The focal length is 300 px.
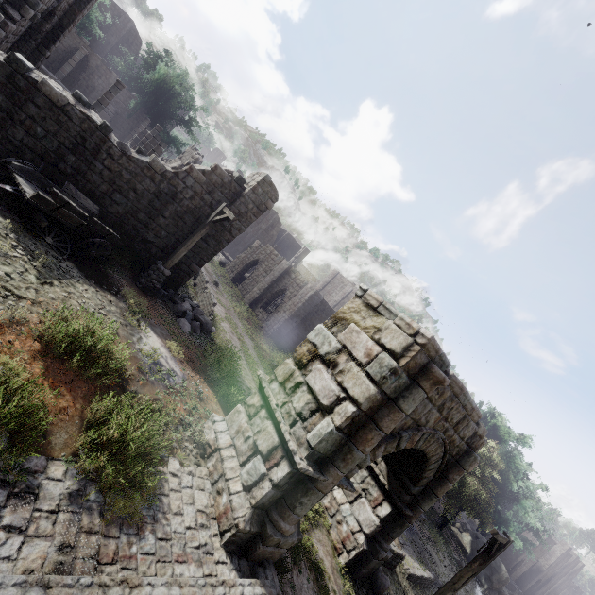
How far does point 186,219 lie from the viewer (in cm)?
1338

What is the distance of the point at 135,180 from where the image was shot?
1176cm

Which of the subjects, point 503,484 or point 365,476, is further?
point 503,484

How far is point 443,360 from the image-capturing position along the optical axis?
6.78m

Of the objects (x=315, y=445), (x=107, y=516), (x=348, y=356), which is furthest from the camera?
(x=348, y=356)

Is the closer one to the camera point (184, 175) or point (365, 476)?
point (365, 476)

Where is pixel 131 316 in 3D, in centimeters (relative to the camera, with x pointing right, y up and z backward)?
(-523, -61, -953)

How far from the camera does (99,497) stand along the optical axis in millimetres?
4978

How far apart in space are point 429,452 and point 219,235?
38.7 feet

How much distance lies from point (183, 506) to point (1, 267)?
20.5 feet

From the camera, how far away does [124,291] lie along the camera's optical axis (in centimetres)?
1013

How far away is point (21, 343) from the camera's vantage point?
5.52 m

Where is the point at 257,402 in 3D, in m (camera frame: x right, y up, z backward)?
(-1.07, -2.82, -8.11)

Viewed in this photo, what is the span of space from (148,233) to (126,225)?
0.90 metres

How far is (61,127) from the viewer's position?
10061 millimetres

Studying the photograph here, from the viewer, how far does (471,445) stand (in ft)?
32.7

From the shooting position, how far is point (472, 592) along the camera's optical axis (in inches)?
1028

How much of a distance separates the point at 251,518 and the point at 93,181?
477 inches

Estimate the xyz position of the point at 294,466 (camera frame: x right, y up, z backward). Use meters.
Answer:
(-0.07, -3.55, -6.38)

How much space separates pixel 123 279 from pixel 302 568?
35.4 feet

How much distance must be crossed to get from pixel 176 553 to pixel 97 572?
141 cm

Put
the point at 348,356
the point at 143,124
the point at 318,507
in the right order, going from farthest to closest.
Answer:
the point at 143,124 > the point at 318,507 > the point at 348,356
